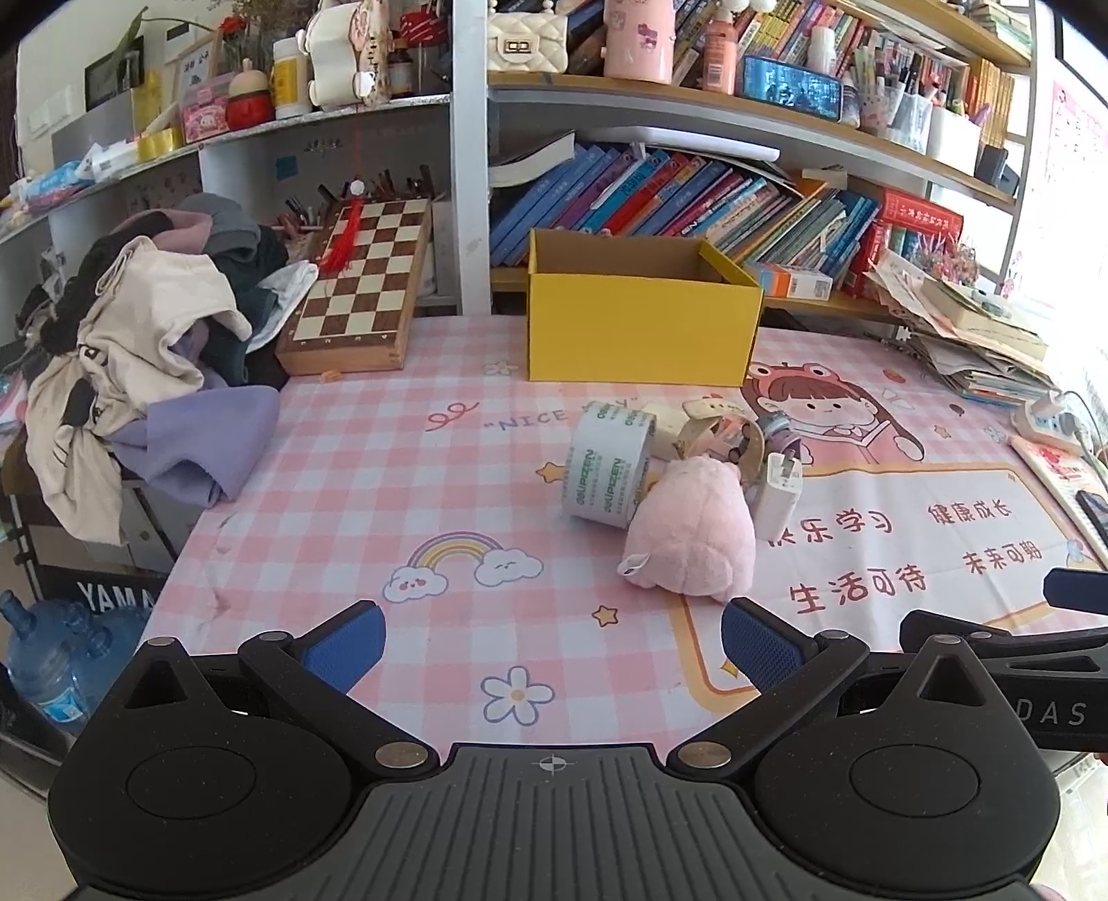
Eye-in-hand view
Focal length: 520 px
[request] Would the camera flash's light be stronger by the time it reached the phone located at 775,82 than at the tape roll located at 609,448?
[reply] no
[request] Dragging the chessboard located at 352,324 to the left in the image: toward the centre or away from the centre?
[reply] away from the centre
